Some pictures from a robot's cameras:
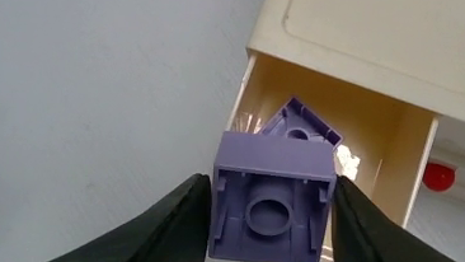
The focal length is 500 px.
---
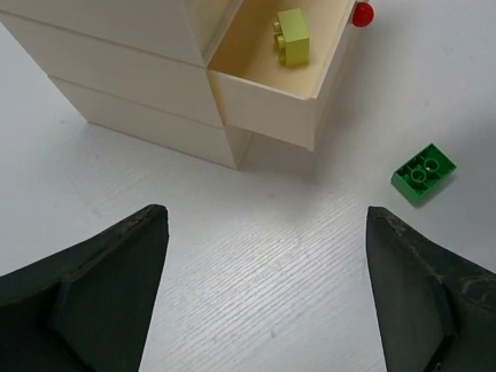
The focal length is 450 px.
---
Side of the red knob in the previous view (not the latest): right.
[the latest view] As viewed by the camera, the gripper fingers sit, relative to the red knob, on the left.
